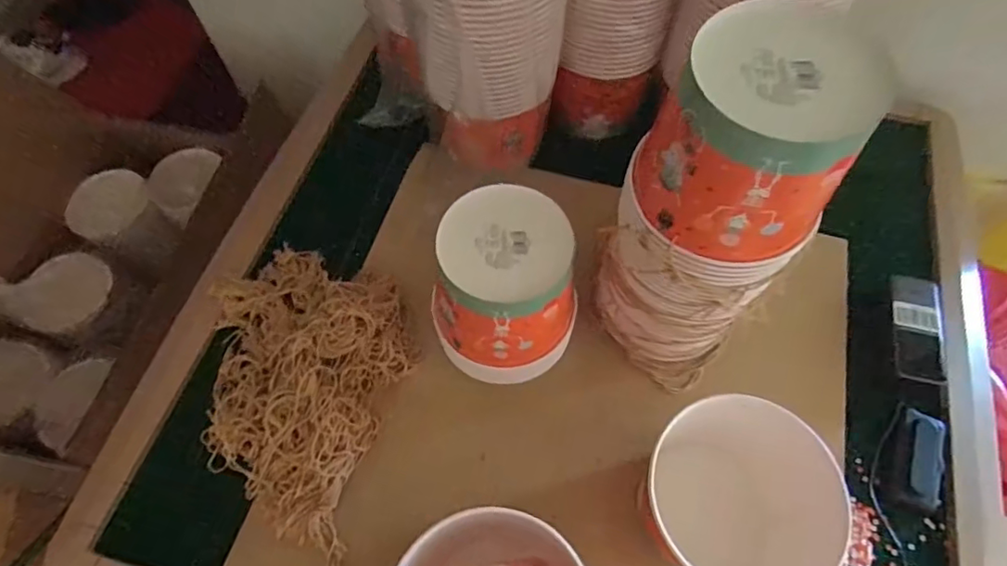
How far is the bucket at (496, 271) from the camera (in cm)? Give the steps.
Endpoints: (503, 184), (503, 384)
Real size ≈ 21.1 cm
Size in the image = 384 - 184 = 200 px
Focal length ≈ 560 px
Depth = focal length · real size / size in the image = 560 · 21.1 / 200 = 59.1 cm
